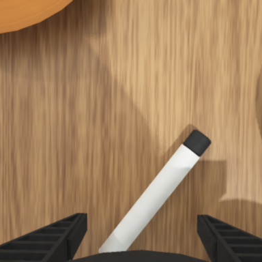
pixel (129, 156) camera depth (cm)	15
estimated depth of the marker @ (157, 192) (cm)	14
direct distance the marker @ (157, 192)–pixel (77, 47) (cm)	10
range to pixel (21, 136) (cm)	16
